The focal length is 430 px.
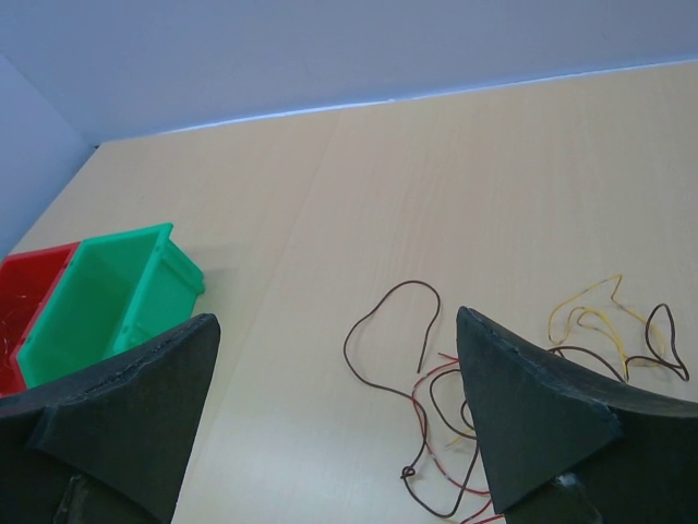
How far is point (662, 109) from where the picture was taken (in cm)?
42.4

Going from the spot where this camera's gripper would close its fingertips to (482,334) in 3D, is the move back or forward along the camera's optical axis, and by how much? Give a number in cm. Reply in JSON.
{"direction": "back", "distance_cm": 2.8}

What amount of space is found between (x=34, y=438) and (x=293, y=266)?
0.393 meters

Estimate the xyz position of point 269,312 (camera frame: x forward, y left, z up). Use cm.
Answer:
(42.8, 8.1, -4.7)

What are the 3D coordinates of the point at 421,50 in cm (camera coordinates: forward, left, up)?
(52.5, -8.6, 26.2)

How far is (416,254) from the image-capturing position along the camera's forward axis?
413 mm

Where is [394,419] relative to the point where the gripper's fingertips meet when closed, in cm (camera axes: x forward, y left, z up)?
(17.7, -3.8, -9.8)

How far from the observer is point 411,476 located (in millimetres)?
298

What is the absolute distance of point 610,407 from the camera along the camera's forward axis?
0.215 ft

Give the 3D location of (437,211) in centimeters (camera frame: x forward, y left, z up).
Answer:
(43.8, -8.8, 5.4)

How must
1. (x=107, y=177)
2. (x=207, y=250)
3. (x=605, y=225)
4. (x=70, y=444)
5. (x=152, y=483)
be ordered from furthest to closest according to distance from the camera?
(x=107, y=177) → (x=207, y=250) → (x=605, y=225) → (x=152, y=483) → (x=70, y=444)

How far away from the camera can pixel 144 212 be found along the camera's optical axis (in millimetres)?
613

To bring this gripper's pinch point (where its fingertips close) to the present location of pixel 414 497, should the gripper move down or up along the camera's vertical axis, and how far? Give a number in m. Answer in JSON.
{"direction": "down", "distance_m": 0.137}

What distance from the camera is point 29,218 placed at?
740 mm

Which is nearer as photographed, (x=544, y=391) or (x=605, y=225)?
(x=544, y=391)

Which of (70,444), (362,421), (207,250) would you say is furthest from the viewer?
(207,250)

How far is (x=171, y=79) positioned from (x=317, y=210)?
363mm

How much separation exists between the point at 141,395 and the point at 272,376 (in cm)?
29.8

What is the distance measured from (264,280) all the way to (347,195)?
13.5cm

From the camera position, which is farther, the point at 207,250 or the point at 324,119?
the point at 324,119

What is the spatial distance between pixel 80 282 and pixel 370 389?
324mm

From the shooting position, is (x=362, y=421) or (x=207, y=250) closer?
(x=362, y=421)

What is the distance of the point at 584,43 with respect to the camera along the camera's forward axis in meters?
0.471

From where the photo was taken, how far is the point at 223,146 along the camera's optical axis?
2.143ft

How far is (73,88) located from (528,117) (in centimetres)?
72.7

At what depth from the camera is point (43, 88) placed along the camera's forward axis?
2.438 feet

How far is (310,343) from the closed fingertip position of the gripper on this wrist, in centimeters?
25.0
